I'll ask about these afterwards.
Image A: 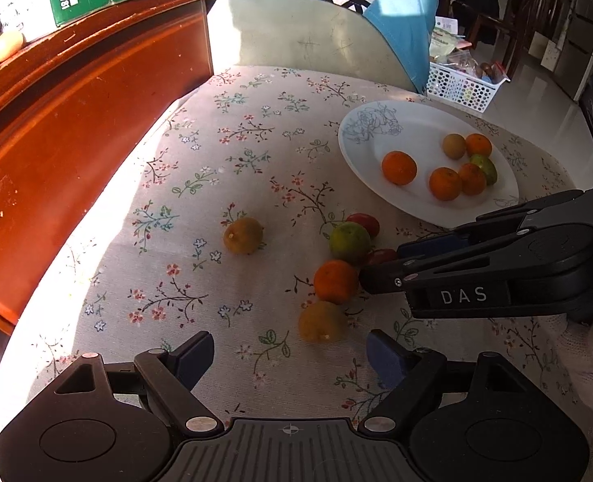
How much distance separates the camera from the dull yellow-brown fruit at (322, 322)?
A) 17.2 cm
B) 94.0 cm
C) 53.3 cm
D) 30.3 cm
A
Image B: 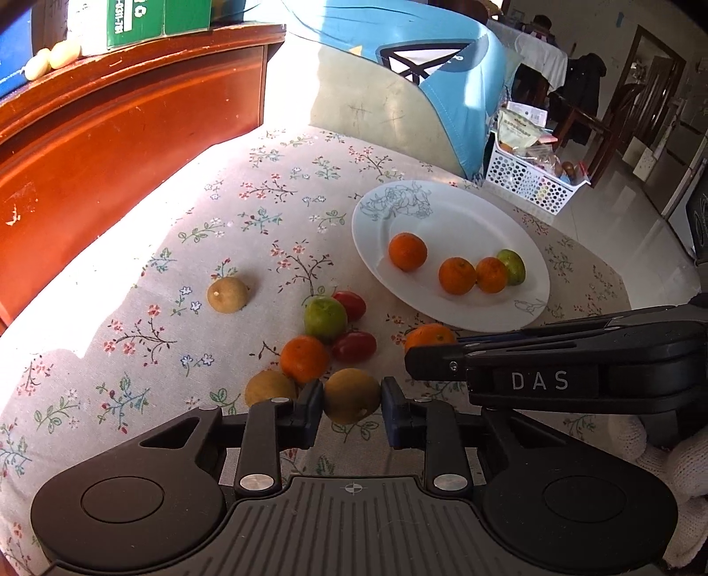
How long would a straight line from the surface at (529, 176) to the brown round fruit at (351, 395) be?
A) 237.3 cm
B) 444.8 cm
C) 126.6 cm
C
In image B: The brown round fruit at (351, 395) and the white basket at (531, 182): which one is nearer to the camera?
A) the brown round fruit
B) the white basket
A
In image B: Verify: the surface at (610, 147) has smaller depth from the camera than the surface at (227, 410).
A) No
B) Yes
A
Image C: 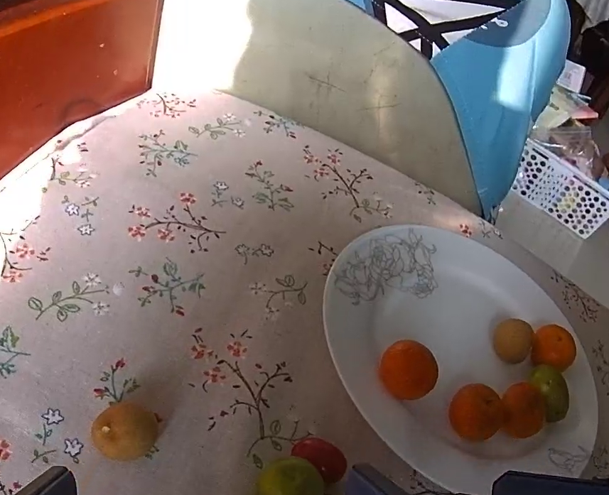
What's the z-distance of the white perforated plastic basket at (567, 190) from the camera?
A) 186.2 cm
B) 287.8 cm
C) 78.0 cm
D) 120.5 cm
D
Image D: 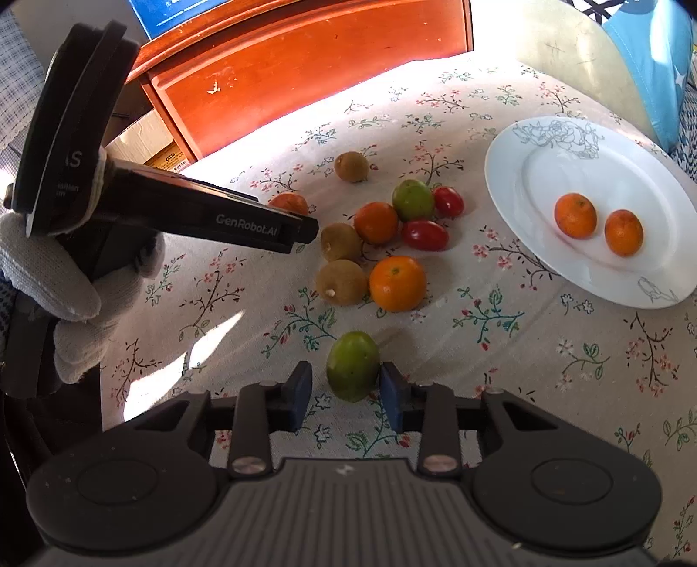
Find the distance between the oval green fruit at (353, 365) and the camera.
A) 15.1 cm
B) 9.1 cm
A
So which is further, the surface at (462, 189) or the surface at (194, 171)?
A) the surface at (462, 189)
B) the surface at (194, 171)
B
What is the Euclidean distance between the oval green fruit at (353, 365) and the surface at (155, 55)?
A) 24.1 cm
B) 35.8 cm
B
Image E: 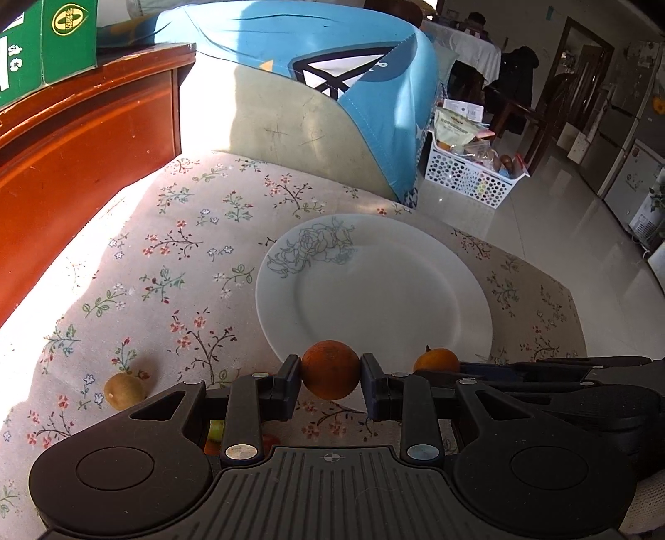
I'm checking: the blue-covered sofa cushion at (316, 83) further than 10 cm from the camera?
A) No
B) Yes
B
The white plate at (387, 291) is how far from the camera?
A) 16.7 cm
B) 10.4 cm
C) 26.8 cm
C
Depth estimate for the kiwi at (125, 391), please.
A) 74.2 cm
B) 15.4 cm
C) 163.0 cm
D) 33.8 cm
B
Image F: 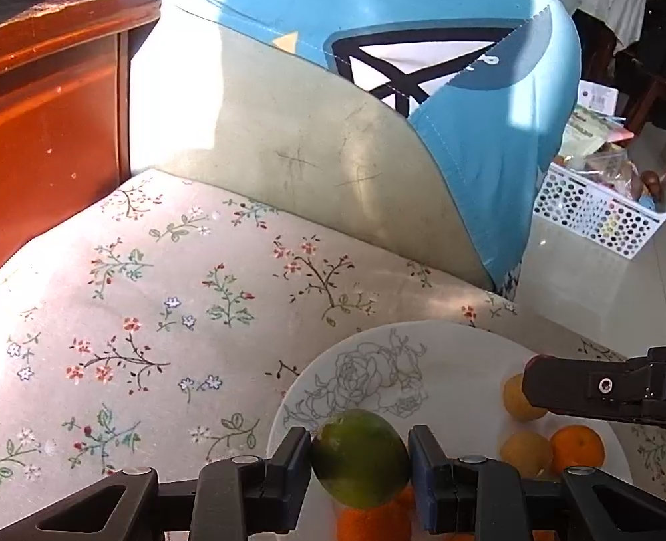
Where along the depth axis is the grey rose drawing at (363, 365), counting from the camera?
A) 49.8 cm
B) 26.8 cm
B
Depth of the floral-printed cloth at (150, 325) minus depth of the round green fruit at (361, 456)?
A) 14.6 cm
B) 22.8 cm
A
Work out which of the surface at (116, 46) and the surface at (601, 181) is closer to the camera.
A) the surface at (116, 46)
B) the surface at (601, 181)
A
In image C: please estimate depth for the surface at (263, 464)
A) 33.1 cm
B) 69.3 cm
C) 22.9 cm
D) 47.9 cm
C
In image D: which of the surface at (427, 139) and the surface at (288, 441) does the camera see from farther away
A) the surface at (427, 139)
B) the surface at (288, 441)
A
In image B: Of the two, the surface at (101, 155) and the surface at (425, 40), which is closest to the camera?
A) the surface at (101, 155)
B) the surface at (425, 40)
A
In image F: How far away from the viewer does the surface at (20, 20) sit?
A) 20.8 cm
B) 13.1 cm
A
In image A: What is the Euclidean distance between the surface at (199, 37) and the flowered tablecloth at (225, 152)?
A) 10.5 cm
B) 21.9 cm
B
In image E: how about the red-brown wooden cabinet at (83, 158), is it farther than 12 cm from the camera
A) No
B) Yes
B
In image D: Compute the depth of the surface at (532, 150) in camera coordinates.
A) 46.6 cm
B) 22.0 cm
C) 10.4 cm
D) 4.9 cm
B
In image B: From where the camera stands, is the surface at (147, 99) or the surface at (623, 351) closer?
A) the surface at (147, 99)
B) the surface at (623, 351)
B
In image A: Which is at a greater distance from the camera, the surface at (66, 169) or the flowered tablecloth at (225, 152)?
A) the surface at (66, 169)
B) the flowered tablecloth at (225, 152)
B
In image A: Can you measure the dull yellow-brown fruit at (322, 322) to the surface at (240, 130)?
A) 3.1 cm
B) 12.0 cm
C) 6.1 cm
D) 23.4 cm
D
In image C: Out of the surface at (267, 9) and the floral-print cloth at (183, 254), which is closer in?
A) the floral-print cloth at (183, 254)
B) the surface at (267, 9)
A
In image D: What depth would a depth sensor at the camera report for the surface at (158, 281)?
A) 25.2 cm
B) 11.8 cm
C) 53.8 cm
A
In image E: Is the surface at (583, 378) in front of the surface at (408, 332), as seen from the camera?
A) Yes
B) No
A
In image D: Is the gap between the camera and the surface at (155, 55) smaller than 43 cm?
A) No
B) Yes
B
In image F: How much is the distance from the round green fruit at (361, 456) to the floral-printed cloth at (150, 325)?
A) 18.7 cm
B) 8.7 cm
A
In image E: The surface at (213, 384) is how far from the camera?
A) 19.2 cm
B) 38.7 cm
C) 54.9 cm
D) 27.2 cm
A
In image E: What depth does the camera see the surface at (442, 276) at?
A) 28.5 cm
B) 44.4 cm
A
